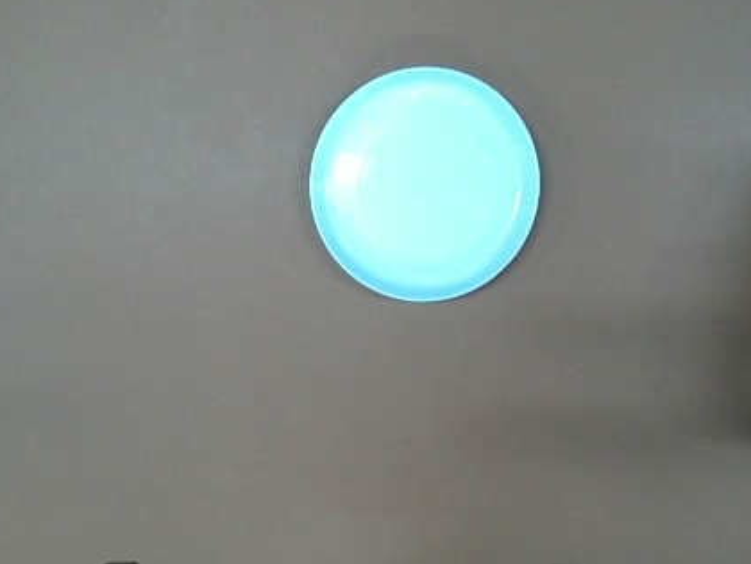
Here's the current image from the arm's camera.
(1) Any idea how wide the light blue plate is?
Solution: 18.4 cm.
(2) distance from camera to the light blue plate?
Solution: 56.7 cm.
